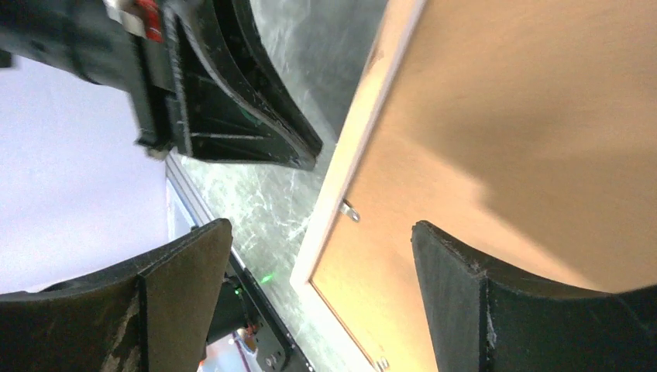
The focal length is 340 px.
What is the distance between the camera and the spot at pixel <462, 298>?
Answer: roughly 91 mm
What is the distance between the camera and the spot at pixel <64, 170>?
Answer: roughly 484 mm
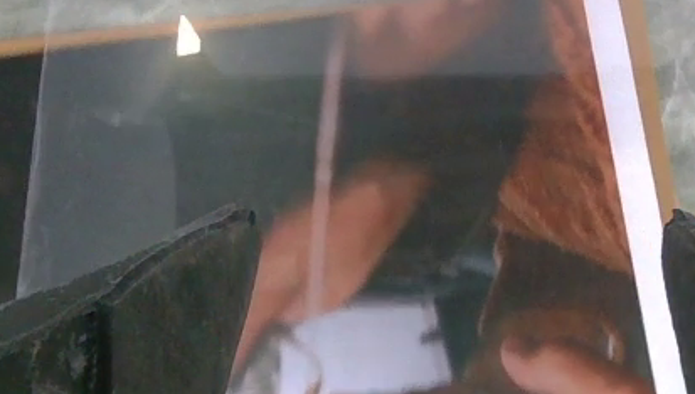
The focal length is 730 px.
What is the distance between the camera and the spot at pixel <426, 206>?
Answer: roughly 304 mm
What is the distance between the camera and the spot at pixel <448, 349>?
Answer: roughly 301 mm
